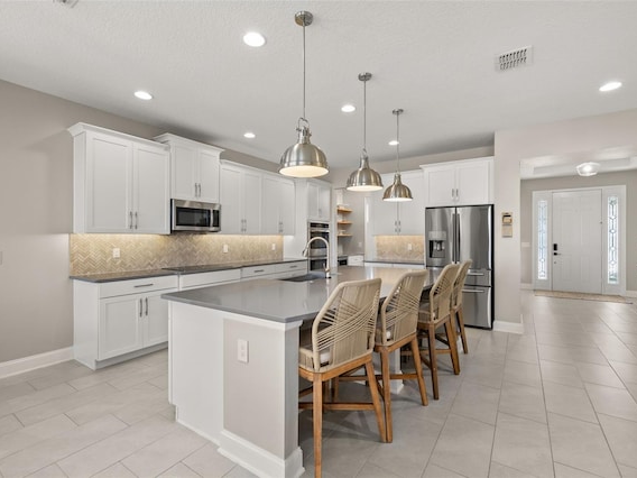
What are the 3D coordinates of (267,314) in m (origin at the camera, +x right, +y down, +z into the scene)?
(-0.26, 0.39, 1.70)

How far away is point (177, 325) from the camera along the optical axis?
7.39 feet

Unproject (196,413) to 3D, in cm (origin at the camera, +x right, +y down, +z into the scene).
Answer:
(-80, 115, 218)

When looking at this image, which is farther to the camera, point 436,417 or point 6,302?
point 6,302

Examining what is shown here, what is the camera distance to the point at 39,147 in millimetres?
3346

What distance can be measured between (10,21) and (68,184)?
1649 millimetres

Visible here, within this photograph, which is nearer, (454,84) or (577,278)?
(454,84)

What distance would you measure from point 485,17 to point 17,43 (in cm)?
340

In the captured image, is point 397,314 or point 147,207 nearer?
point 397,314

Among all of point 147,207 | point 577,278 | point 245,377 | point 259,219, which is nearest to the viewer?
point 245,377

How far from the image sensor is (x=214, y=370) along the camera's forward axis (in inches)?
80.5

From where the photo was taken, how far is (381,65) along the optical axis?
2.80 metres

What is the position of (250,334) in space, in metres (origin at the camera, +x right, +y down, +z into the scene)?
(-0.37, 0.53, 1.83)

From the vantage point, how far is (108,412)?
247 cm

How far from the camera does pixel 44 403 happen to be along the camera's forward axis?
103 inches

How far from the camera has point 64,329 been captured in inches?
138

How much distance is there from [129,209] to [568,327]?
601cm

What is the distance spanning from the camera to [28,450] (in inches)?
79.8

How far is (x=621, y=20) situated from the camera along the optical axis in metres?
2.21

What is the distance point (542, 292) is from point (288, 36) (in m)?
7.91

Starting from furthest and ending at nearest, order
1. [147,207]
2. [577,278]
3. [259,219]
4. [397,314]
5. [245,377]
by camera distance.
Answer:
[577,278], [259,219], [147,207], [397,314], [245,377]

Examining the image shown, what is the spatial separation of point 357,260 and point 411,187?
187cm

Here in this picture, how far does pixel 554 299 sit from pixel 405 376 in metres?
5.98
